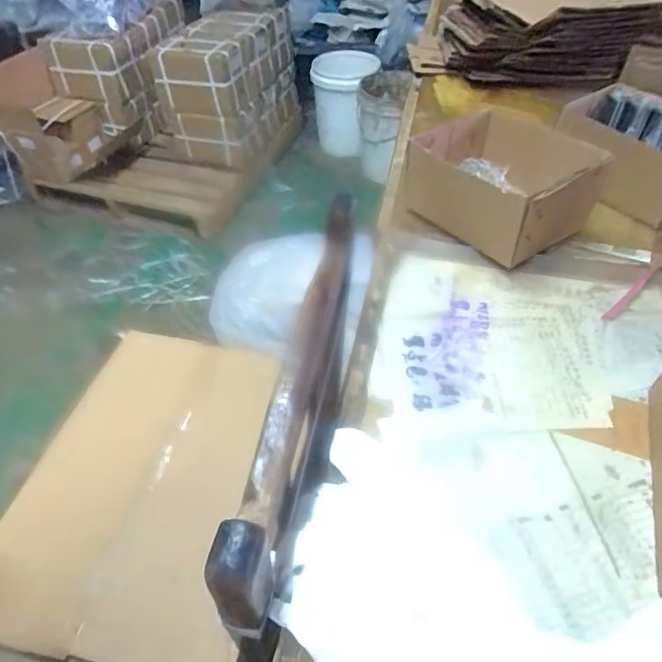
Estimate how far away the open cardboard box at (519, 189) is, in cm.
61.9
